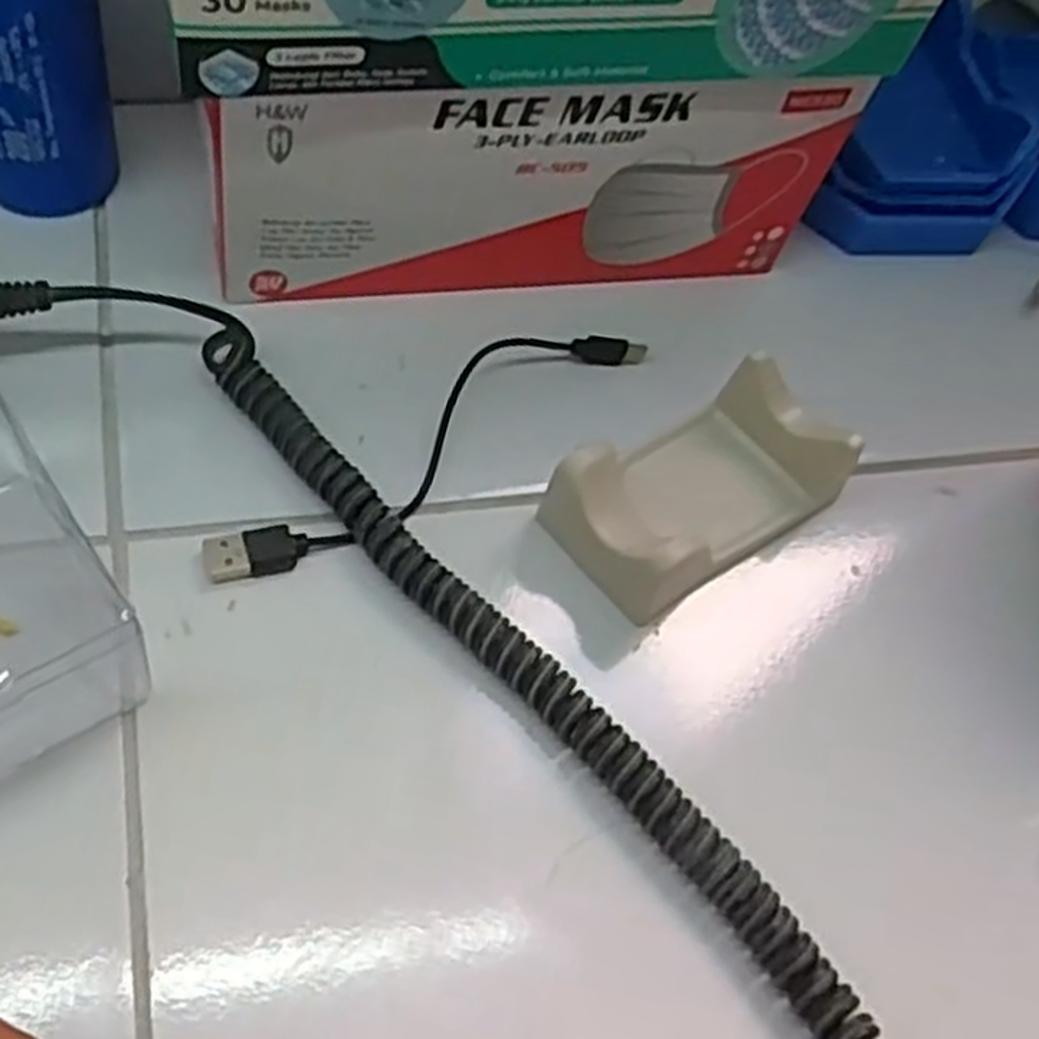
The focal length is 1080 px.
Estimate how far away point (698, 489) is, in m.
0.30
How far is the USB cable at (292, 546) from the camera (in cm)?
33.2
